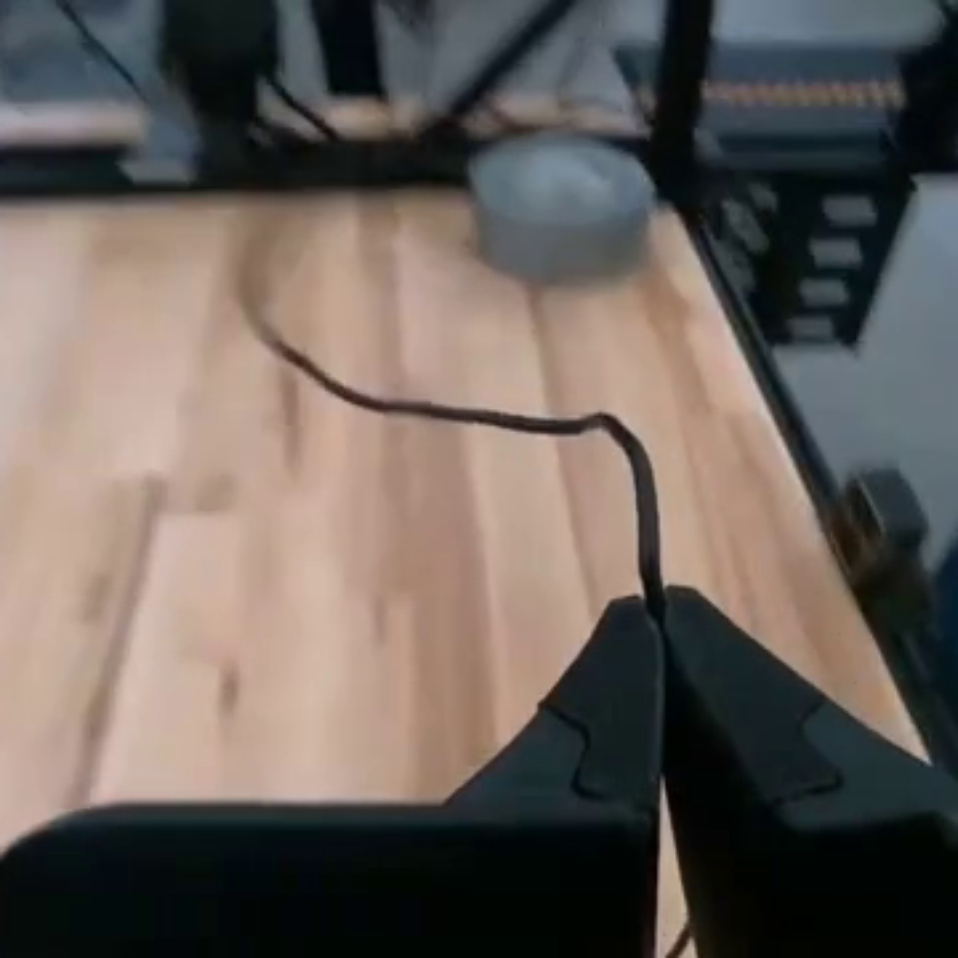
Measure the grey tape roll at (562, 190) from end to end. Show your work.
Real size ~ 13.0 cm
Endpoints: (475, 207), (653, 207)
Size in pixels = 653 - 475 = 178 px
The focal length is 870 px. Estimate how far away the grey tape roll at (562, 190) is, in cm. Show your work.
Distance = focal length * real size / size in pixels = 870 * 13.0 / 178 = 63.5 cm
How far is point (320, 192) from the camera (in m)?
0.711
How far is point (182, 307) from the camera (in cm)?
59.4
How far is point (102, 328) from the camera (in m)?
0.572
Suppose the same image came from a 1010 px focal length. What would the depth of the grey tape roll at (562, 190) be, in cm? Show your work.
Distance = focal length * real size / size in pixels = 1010 * 13.0 / 178 = 73.8 cm
